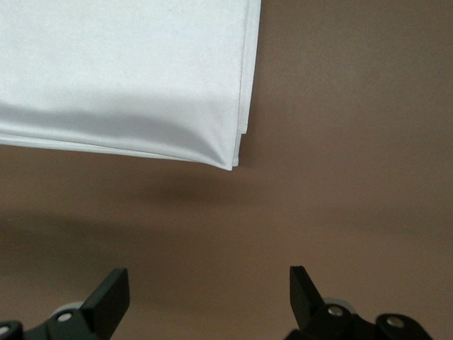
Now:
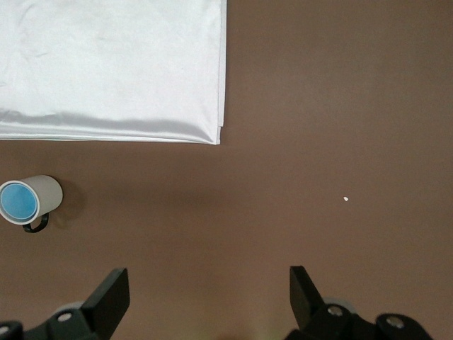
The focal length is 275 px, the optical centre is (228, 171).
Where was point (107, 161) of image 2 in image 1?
[33, 182]
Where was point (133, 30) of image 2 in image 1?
out of view
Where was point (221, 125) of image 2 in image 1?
[243, 130]
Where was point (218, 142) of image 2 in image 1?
[235, 163]
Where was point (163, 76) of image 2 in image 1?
[130, 26]
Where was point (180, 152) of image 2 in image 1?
[162, 175]
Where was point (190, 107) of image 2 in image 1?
[184, 92]
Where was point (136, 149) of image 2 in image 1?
[82, 164]
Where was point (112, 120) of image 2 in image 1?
[33, 109]
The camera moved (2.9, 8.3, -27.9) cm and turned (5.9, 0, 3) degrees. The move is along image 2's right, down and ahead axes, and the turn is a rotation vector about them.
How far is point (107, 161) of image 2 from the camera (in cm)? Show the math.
Same point in image 1: (33, 182)
Lens distortion: small
With the camera's turn undone = (33, 182) rotated by (-5.9, 0, -3) degrees = (32, 221)
Disparity in x = 32 - 107 = -75 px
Pixels from centre = 32 - 228 = -196 px
Depth = (focal length · move right - pixels from centre · move ahead) / disparity = (275 · 2.9 - (-196) · (-27.9)) / (-75) = (797.5 - 5468.4) / (-75) = -4670.9 / (-75) = 62.3 cm
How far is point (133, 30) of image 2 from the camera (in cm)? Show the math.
Same point in image 1: out of view, so can't triangulate
Depth ≈ 56.3 cm
